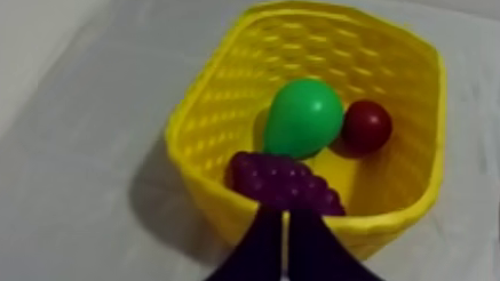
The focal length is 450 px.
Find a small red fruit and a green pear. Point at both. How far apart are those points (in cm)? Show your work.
Small red fruit: at (366, 126), depth ≈ 40.7 cm
Green pear: at (303, 117), depth ≈ 39.8 cm
Offset in the image plane ≈ 6.0 cm
Depth offset = 40.7 − 39.8 = 0.9 cm
Total distance = √(offset in the image plane² + depth offset²) = √(6.0² + 0.9²) = 6.1 cm
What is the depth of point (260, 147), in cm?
43.5
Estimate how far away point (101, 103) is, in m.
0.47
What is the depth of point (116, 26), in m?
0.57
